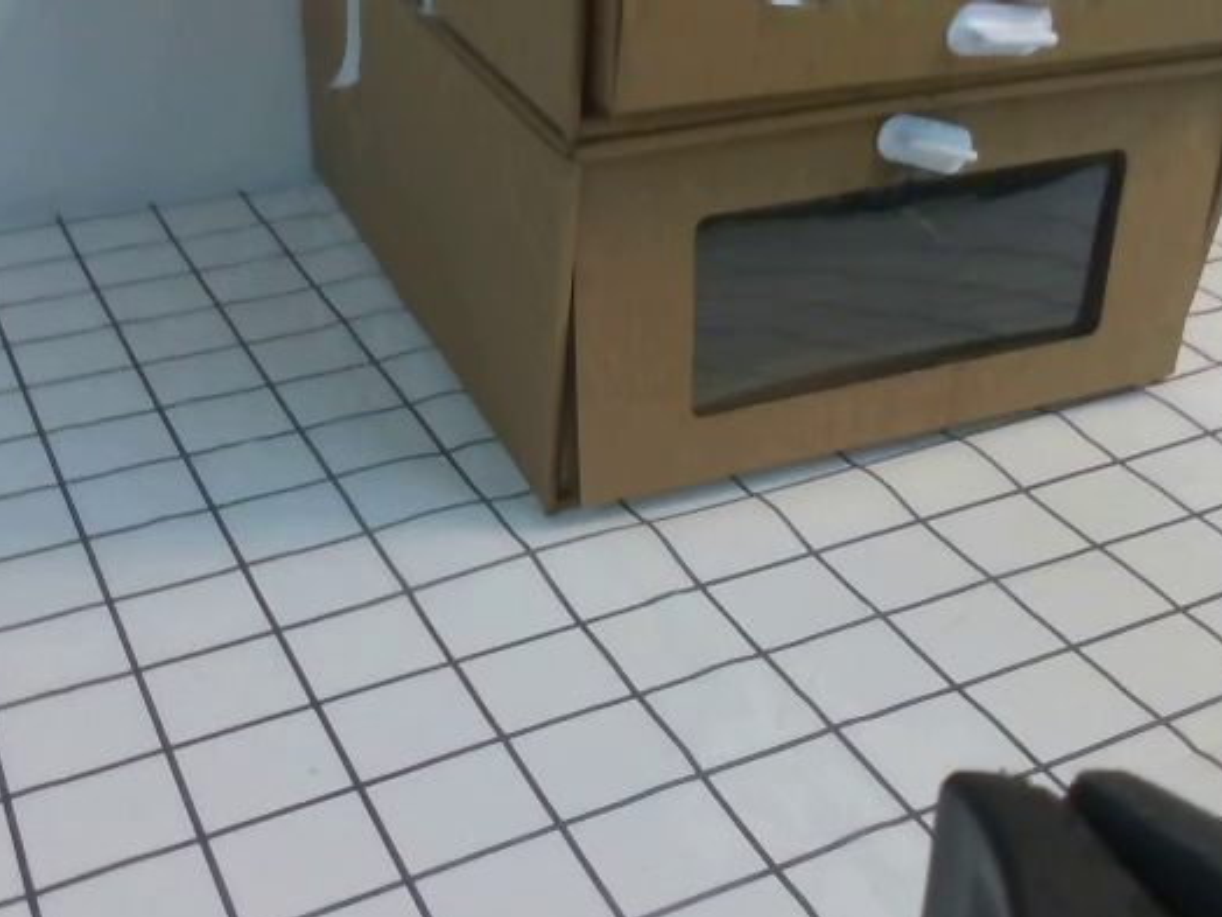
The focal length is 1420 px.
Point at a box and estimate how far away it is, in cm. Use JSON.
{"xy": [574, 278], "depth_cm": 45.7}
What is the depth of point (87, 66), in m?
0.670
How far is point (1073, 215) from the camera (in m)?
0.527
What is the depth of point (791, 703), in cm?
44.2
